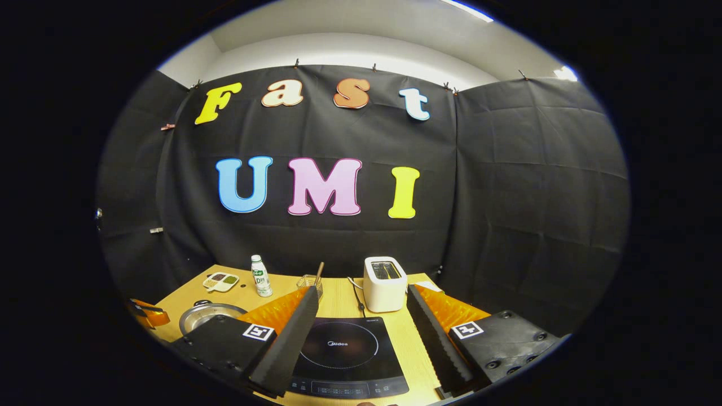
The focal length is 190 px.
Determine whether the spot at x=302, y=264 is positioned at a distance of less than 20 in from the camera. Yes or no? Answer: no
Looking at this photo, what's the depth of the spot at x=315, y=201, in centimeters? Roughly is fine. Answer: approximately 90 cm
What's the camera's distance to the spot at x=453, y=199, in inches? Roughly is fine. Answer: approximately 43 in
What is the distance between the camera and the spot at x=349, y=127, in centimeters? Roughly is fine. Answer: approximately 90 cm
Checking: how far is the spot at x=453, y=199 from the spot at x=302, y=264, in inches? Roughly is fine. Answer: approximately 41 in
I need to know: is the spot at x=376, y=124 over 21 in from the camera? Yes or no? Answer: yes
